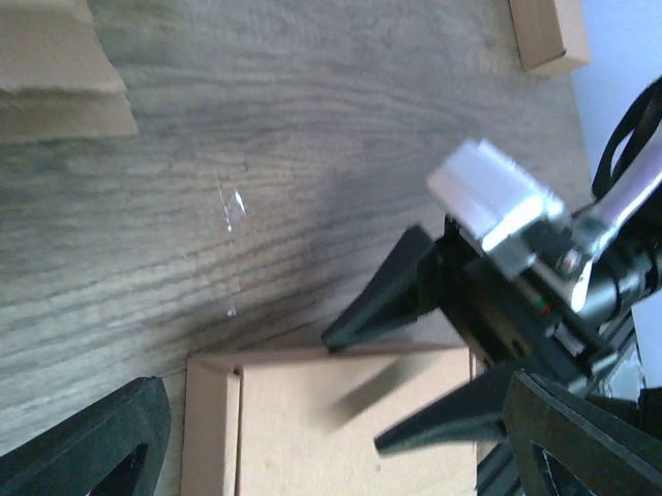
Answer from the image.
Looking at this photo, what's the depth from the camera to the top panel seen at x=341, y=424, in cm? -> 19.7 cm
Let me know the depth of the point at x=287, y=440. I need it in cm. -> 17.8 cm
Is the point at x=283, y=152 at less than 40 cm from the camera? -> Yes
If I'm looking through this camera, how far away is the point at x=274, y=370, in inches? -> 6.9 in
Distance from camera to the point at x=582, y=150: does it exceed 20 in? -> Yes
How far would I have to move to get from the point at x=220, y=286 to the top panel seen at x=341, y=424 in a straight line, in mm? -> 97 mm
